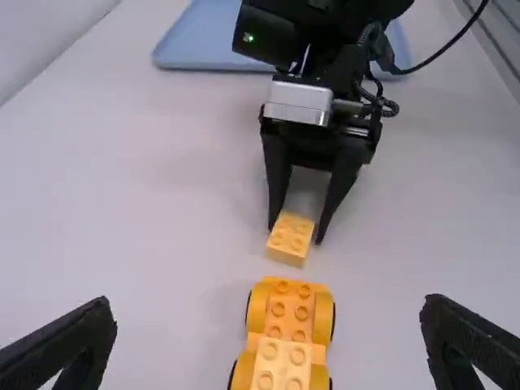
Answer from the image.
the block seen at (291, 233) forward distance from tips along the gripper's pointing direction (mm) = 149
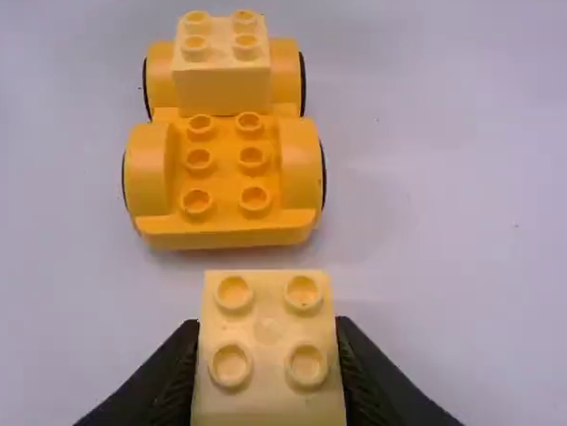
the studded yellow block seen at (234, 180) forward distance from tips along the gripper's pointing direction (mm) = 33
